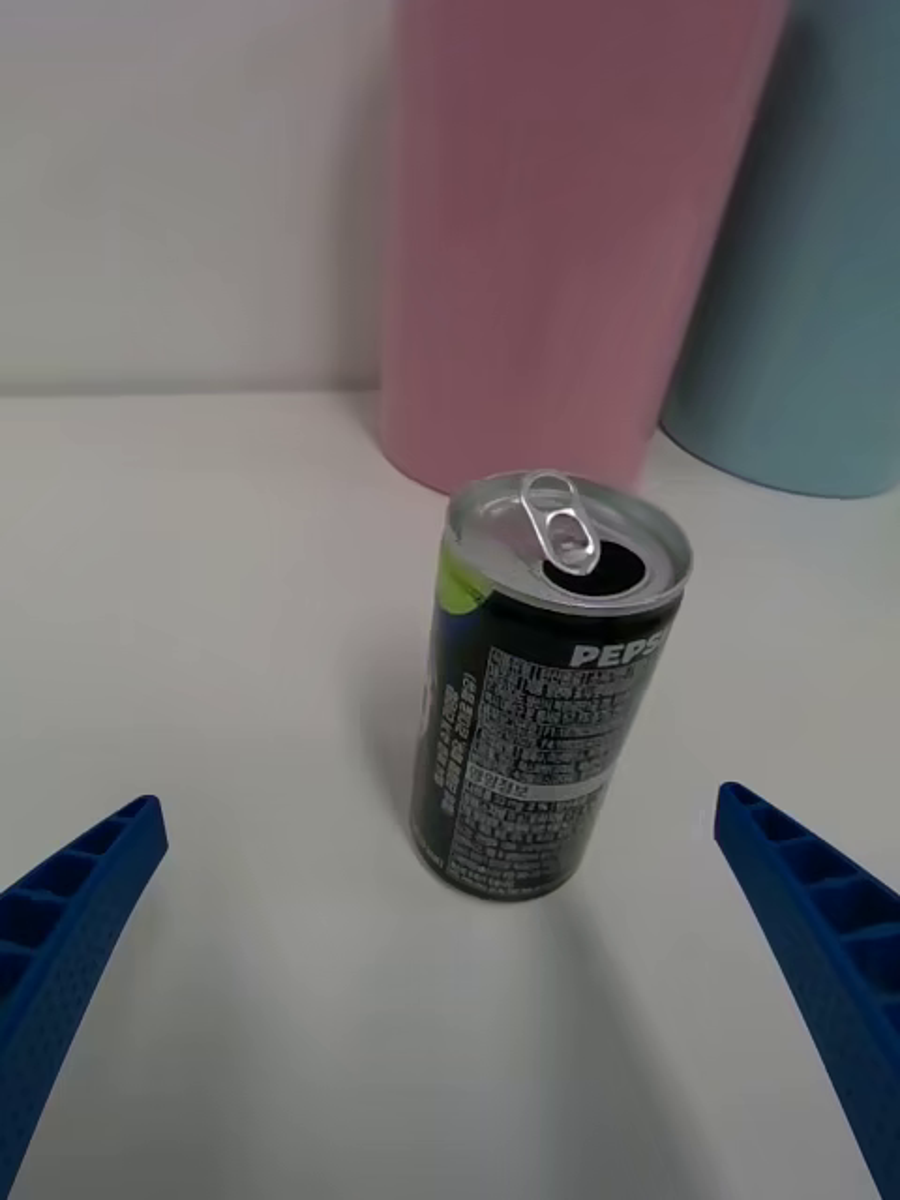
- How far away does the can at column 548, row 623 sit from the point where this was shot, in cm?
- about 13.9 cm
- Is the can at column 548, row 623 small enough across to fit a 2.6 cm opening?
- no
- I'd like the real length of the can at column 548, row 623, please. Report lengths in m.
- about 0.111 m
